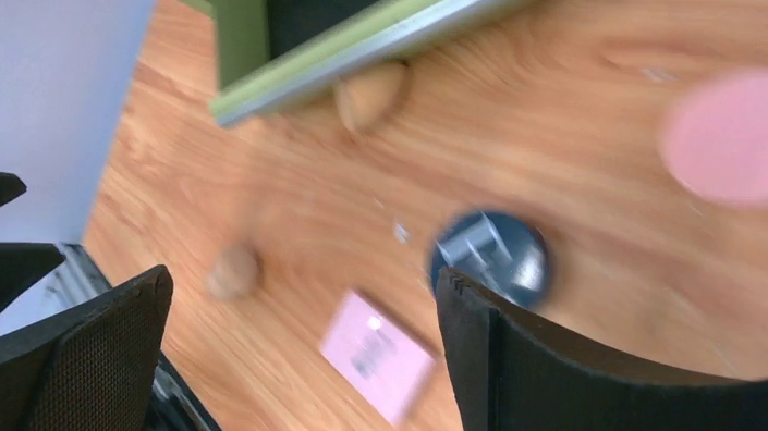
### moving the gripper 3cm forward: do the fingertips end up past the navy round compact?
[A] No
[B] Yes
A

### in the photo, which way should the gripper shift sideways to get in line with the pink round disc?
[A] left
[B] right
B

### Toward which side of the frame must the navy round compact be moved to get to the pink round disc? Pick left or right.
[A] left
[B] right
B

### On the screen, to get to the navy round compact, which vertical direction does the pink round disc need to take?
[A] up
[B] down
B

